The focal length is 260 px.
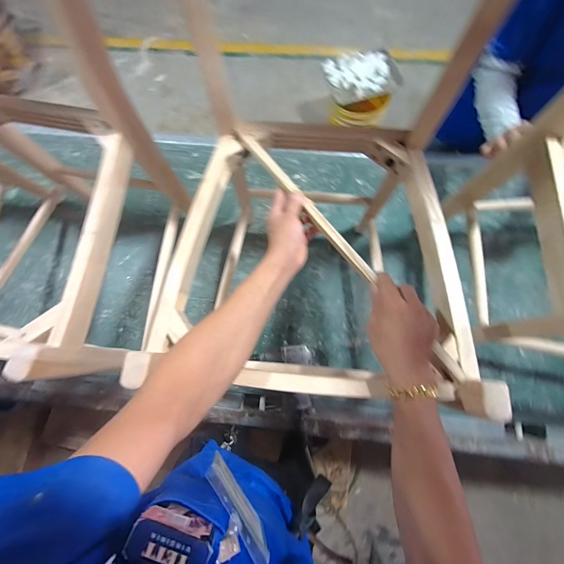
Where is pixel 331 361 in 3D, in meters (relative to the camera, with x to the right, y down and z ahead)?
(0.142, 0.226, 0.753)

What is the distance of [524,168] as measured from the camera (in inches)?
19.55

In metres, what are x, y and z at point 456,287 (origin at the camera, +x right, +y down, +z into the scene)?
(0.251, 0.008, 0.380)

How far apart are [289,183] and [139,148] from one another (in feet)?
1.090

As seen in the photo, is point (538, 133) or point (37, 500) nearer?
point (37, 500)

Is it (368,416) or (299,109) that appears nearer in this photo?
(368,416)

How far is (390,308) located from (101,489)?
318 mm

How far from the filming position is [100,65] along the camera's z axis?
398 millimetres

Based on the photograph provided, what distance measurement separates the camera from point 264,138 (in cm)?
46.6

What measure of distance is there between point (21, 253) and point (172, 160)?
0.544 meters

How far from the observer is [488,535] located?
1260 millimetres

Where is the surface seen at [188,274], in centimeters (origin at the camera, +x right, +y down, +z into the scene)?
(-14.4, -1.2, 40.7)

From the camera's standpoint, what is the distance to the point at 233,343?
317 mm

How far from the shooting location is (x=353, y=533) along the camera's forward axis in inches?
48.67

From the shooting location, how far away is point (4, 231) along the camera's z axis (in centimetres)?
88.8

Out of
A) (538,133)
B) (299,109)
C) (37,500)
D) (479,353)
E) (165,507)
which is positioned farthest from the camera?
(299,109)

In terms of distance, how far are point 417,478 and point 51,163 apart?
977mm

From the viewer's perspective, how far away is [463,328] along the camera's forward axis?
0.365 m

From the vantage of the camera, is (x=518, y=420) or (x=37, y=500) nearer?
(x=37, y=500)

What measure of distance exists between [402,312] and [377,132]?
0.336 metres

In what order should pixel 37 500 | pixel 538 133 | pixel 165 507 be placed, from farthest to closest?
pixel 538 133 > pixel 165 507 > pixel 37 500

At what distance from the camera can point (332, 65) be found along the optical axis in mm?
1453

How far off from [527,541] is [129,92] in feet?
11.157
